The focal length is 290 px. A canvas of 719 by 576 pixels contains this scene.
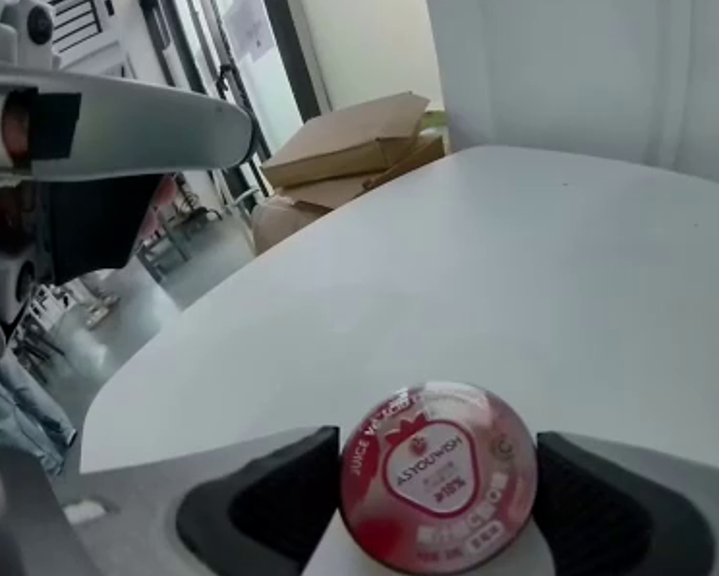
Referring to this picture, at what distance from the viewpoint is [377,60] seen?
86.3cm

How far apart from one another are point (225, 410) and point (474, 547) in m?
0.160

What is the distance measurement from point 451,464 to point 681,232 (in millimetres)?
242

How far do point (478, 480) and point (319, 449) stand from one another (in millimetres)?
47

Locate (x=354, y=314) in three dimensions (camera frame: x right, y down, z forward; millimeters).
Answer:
(-4, 18, 199)

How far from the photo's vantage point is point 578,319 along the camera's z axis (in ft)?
0.419

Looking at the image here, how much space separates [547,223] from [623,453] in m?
0.198

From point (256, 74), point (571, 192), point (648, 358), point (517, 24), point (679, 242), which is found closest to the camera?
point (648, 358)

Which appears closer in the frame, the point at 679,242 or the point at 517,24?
the point at 679,242

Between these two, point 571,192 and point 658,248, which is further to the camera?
point 571,192

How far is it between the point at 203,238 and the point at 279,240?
319.8cm

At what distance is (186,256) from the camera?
3.070 metres

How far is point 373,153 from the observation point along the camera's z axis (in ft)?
1.349

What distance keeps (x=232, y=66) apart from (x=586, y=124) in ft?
6.390

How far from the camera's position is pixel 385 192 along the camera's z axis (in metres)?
0.353

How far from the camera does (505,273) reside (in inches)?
6.90

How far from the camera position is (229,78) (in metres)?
1.561

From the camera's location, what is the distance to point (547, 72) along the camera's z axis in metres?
0.301

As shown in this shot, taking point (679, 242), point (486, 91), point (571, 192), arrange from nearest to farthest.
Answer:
point (679, 242), point (571, 192), point (486, 91)

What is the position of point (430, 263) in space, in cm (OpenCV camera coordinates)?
(5.2, -1.8, 21.2)

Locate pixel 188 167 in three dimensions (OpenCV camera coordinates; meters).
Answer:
(-0.061, -0.041, 0.095)

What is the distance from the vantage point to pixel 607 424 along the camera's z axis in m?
0.086

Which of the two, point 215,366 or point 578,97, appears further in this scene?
point 578,97
